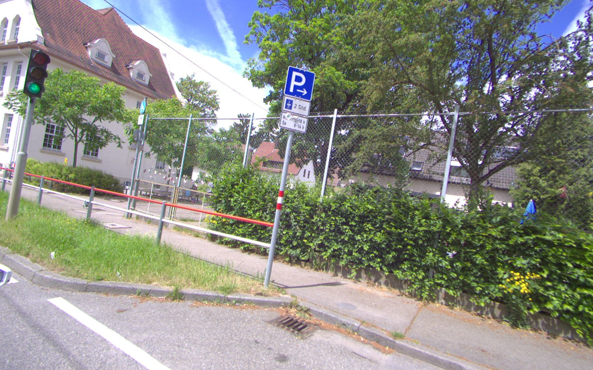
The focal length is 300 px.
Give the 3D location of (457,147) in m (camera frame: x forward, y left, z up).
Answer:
(6.45, -3.37, 0.93)

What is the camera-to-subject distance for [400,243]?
5457mm

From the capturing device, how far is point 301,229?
647 cm

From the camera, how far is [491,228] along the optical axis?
4884mm

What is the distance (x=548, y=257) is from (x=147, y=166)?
33.6 m

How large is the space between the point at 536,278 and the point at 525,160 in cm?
226

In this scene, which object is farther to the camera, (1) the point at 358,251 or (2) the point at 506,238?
(1) the point at 358,251

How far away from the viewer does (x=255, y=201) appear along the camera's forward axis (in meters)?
7.24

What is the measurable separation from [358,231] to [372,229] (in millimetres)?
305

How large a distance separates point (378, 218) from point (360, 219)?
1.13 feet

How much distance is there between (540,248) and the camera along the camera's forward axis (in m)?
4.49

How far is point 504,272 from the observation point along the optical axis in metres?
4.39

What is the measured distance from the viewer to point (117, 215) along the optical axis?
1034cm

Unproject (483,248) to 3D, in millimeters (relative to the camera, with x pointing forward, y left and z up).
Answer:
(4840, -2949, -852)

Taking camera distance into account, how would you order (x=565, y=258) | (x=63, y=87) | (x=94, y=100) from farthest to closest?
1. (x=63, y=87)
2. (x=94, y=100)
3. (x=565, y=258)

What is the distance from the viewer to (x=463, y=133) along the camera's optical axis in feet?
19.5

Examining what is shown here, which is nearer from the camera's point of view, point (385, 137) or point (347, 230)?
point (347, 230)

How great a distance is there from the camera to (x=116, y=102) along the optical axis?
15733 mm

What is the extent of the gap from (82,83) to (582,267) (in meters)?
18.6

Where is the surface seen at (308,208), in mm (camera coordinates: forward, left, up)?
(6228, -209, -299)

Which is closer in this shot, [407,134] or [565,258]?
[565,258]

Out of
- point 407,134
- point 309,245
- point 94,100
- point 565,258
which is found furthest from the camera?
point 94,100

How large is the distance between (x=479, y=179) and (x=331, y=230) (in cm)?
308
